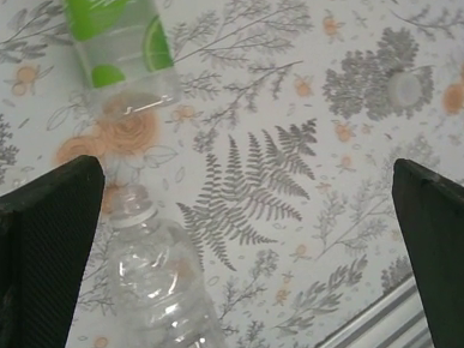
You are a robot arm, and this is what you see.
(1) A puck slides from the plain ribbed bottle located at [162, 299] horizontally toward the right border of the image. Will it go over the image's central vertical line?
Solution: yes
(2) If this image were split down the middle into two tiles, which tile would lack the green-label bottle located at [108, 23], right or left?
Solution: right
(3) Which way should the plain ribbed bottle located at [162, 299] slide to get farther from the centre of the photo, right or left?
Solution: left
